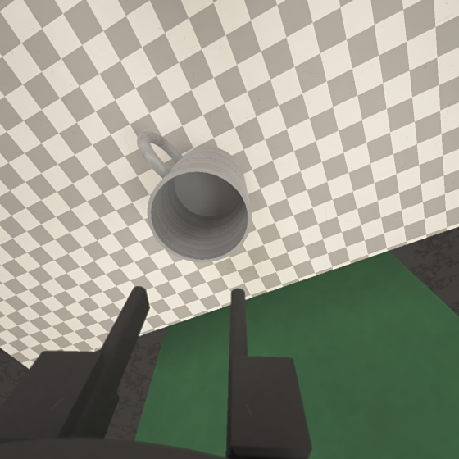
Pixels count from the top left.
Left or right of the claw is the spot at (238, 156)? right
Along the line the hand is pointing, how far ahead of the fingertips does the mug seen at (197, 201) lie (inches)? 7.4 inches
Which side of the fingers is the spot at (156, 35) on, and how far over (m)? left 0.054 meters
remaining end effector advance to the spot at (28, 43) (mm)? 194 millimeters
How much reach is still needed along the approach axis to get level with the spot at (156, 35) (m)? 0.197 meters
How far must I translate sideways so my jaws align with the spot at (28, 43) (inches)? left 6.6 inches
